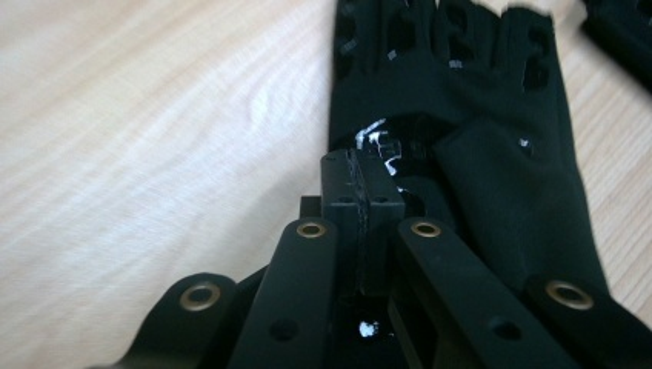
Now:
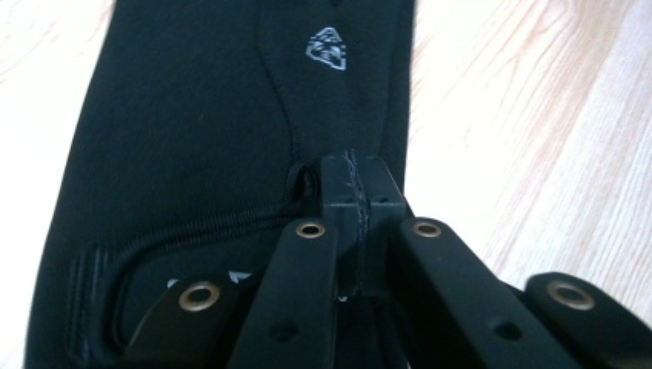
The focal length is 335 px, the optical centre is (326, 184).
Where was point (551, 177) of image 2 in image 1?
out of view
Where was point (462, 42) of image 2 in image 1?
out of view
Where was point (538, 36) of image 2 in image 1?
out of view
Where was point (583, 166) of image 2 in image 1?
out of view
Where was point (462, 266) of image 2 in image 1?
on the gripper
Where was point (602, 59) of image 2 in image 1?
out of view
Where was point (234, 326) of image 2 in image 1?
on the gripper
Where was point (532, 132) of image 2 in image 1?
out of view
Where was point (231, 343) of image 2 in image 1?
on the gripper
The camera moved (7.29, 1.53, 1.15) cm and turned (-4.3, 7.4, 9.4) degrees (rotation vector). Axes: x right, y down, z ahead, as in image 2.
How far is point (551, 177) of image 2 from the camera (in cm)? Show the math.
Same point in image 1: out of view, so can't triangulate
Depth by eye ≈ 14.2 cm
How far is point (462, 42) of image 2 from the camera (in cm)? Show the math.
Same point in image 1: out of view, so can't triangulate
Depth by eye ≈ 15.3 cm
